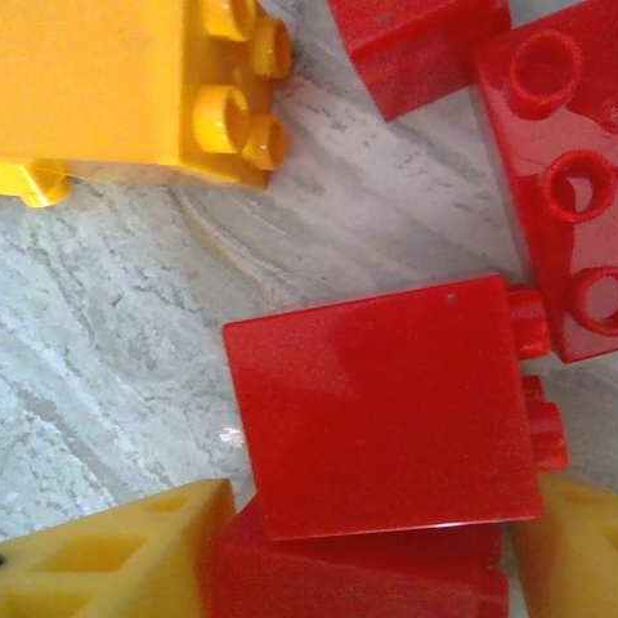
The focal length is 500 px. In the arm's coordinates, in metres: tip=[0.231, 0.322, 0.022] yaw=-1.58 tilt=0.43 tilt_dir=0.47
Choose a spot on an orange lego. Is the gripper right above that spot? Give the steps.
Orange lego: at (95, 84)
Going straight down, the gripper lands at: (373, 499)
Gap right in the picture: about -0.032 m
Gap up in the picture: about 0.069 m
Picture right, in the arm's axes = (cos(yaw), sin(yaw)) = (cos(-1.58), sin(-1.58)) = (-0.009, -1.000)
Picture up, in the arm's axes = (-sin(yaw), cos(yaw)) = (1.000, -0.009)
Move = gap right * picture right + gap up * picture up = -0.032 * (-0.009, -1.000) + 0.069 * (1.000, -0.009) = (0.069, 0.031) m
Goal = tip + move = (0.231, 0.322) + (0.069, 0.031) = (0.300, 0.353) m
Distance to move = sqrt(0.069^2 + 0.031^2) = 0.076 m
Lined up (within 0.02 m)? 0.076 >= 0.02, so no
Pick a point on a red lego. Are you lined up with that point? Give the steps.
Red lego: at (385, 406)
Going straight down, the gripper lands at: (373, 499)
Gap right in the picture: about 0.008 m
Gap up in the picture: about 0.025 m
Picture right, in the arm's axes = (cos(yaw), sin(yaw)) = (cos(-1.58), sin(-1.58)) = (-0.009, -1.000)
Picture up, in the arm's axes = (-sin(yaw), cos(yaw)) = (1.000, -0.009)
Move = gap right * picture right + gap up * picture up = 0.008 * (-0.009, -1.000) + 0.025 * (1.000, -0.009) = (0.025, -0.008) m
Goal = tip + move = (0.231, 0.322) + (0.025, -0.008) = (0.256, 0.314) m
Distance to move = sqrt(0.025^2 + (-0.008)^2) = 0.026 m
Lined up (within 0.02 m)? 0.026 >= 0.02, so no
